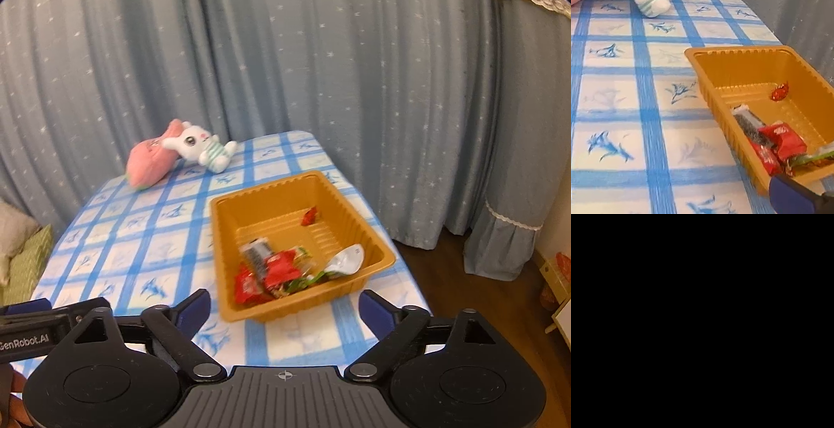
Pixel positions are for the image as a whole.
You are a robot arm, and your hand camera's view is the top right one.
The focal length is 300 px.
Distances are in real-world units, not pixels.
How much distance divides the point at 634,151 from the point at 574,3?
0.479 m

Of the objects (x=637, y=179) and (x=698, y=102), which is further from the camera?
(x=698, y=102)

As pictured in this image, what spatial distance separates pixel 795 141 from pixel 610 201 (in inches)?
9.12

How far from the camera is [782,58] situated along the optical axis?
52.8 cm

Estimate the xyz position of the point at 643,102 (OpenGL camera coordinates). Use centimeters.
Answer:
(-8.7, 0.7, -44.5)

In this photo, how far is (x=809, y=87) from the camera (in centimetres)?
48.4

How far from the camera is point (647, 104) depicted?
442 mm

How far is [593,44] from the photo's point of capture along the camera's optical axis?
535mm

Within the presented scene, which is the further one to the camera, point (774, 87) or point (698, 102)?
point (774, 87)

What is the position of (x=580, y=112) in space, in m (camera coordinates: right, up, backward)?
(-0.169, -0.009, -0.400)

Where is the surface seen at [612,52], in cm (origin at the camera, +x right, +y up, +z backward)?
(-16.0, 9.9, -52.5)

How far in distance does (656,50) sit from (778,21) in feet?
2.122

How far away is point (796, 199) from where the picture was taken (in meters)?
0.112

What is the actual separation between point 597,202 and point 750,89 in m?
0.318

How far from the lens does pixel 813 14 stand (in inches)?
45.05

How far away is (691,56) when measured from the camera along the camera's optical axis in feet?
1.462

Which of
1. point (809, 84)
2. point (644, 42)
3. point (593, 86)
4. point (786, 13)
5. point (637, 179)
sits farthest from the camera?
point (786, 13)

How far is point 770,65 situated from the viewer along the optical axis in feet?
1.734

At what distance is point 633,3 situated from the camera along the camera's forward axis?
712mm

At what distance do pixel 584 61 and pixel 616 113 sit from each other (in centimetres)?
13.9

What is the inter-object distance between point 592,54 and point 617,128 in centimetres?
18.7

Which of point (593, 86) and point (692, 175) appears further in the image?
point (593, 86)

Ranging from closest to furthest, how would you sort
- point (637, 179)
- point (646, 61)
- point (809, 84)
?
1. point (637, 179)
2. point (809, 84)
3. point (646, 61)
